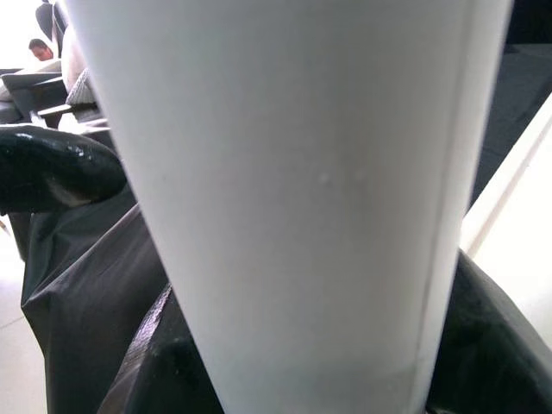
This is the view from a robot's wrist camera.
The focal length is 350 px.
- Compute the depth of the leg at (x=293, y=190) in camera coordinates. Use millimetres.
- 53 mm.
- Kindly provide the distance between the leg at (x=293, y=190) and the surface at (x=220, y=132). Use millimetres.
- 14 mm.
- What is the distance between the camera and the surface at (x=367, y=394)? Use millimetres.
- 56 mm.
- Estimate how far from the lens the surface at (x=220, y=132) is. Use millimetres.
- 51 mm.
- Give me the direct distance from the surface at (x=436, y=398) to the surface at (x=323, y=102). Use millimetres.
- 52 mm.
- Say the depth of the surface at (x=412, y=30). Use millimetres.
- 43 mm.
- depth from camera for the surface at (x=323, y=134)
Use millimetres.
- 49 mm.
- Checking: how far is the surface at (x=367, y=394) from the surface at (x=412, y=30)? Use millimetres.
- 54 mm.
